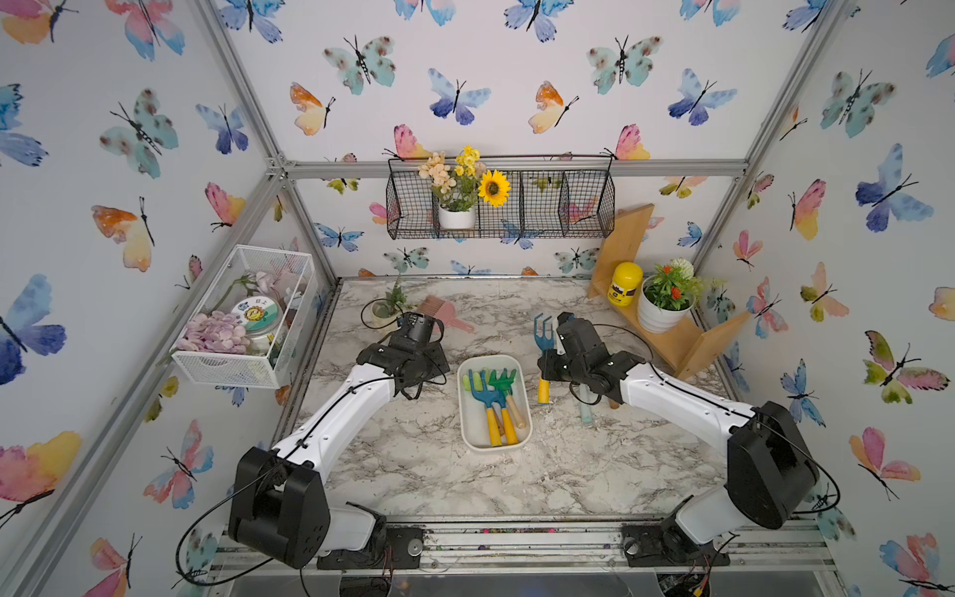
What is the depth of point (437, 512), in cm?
80.1
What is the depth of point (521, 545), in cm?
76.3
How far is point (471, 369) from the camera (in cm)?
96.8
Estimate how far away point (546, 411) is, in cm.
94.4
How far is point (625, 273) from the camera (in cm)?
100.1
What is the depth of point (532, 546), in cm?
76.7
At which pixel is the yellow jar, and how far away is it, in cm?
(627, 275), 99.5 cm
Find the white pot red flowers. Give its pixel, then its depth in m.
(667, 294), 0.885 m
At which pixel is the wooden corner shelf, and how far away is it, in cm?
(681, 347), 96.6 cm
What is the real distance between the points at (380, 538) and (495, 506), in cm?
25.1
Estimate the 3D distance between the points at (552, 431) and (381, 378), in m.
0.52
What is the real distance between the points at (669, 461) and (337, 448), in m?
0.74
